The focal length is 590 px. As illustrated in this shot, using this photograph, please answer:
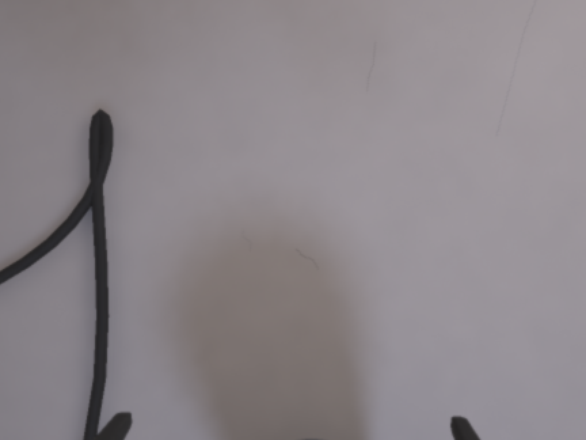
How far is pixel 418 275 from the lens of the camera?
0.276m

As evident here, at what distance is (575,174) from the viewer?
27.9 cm

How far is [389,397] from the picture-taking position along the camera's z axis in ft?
0.883

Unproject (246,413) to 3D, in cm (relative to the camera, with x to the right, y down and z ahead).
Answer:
(-2.2, 9.1, 27.2)

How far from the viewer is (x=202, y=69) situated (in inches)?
11.70

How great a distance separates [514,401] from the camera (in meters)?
0.266

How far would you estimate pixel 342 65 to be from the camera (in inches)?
11.55

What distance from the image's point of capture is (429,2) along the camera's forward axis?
0.295 meters

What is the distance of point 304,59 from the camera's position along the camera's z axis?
11.61 inches

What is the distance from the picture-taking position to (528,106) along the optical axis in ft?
0.935
